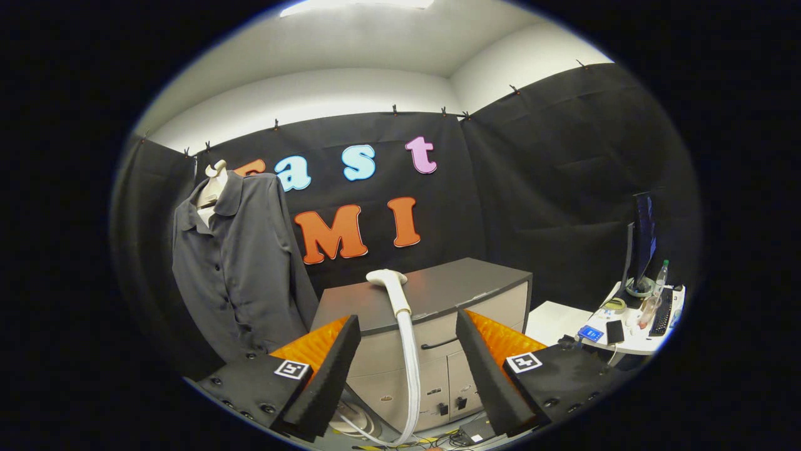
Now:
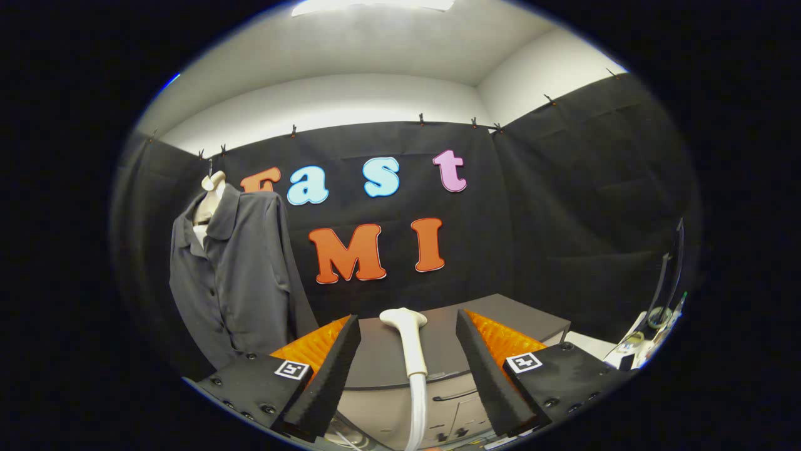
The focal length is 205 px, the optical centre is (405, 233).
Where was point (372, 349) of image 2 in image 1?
[363, 302]
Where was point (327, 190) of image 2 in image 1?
[309, 177]
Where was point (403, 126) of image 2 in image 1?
[378, 116]
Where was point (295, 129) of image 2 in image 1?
[277, 123]
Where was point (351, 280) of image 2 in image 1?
[336, 259]
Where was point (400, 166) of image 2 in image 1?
[375, 153]
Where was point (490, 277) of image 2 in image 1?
[464, 251]
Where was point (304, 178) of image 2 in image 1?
[287, 167]
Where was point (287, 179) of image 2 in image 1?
[272, 169]
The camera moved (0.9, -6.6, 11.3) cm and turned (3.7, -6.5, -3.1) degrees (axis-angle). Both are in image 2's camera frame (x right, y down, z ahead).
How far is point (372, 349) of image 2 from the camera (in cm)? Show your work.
Same point in image 1: (363, 302)
Lens distortion: too large to triangulate
Depth ~ 39.6 cm
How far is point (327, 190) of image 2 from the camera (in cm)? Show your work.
Same point in image 1: (309, 177)
Lens distortion: too large to triangulate
Depth ~ 107.5 cm
